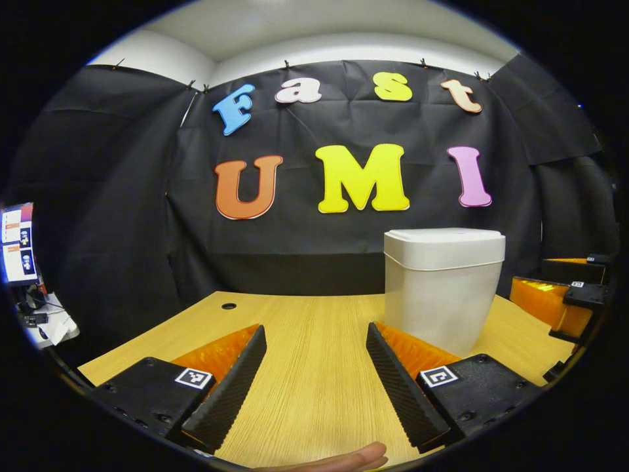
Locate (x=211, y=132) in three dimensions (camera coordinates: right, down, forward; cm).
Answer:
(-47.2, -53.7, 76.5)

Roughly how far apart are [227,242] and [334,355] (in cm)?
59.1

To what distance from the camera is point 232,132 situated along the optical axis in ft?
2.513

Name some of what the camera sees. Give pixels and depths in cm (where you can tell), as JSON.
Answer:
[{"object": "white garbage bin", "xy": [439, 295], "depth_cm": 25.6}, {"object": "desk", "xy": [308, 328], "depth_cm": 48.2}, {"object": "lit monitor", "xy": [18, 244]}]

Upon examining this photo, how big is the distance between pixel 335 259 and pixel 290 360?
1.458 ft

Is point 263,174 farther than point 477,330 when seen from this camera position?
Yes

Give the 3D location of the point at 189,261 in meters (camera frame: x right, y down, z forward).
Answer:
(-0.516, 0.114, 0.746)

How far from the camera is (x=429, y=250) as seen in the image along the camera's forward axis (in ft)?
0.808

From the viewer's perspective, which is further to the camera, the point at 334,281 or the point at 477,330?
the point at 334,281

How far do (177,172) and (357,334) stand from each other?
0.967 metres

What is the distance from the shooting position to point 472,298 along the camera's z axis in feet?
0.818

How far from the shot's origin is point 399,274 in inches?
11.89

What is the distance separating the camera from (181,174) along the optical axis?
0.747m

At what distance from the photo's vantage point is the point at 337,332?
0.454 meters

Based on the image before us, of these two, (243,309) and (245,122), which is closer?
(243,309)

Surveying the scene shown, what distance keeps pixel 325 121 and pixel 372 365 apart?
3.023 feet

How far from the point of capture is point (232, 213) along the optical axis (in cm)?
75.1

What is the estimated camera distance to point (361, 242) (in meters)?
0.713
